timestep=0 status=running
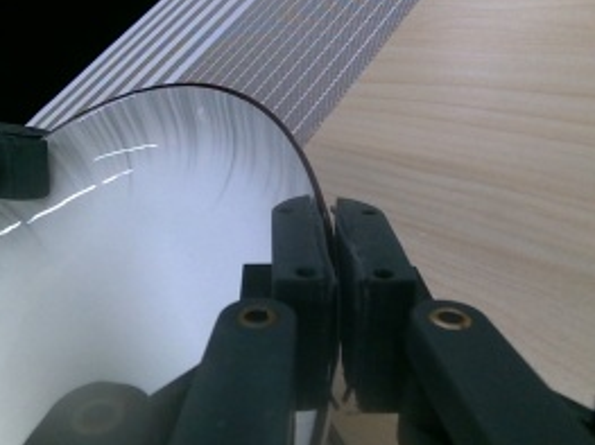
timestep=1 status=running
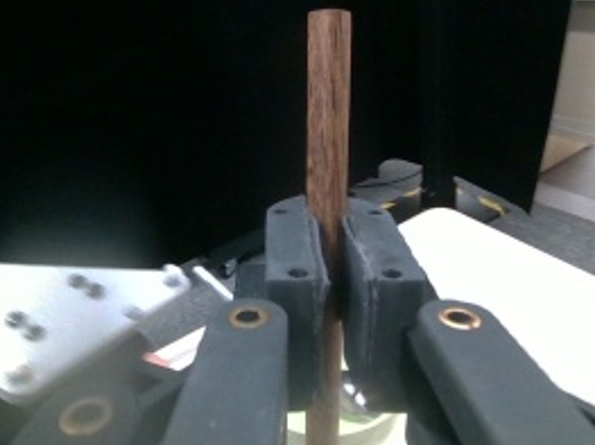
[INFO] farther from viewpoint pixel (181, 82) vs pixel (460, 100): pixel (460, 100)
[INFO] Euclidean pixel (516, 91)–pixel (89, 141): 1125 millimetres
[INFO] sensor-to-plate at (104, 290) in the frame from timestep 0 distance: 178 millimetres
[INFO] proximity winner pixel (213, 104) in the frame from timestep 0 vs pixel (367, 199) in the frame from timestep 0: pixel (213, 104) in the frame from timestep 0
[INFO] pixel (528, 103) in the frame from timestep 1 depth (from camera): 1324 millimetres
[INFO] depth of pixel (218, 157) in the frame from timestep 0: 169 millimetres
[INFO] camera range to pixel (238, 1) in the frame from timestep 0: 401 millimetres
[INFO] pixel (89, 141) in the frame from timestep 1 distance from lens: 1174 millimetres
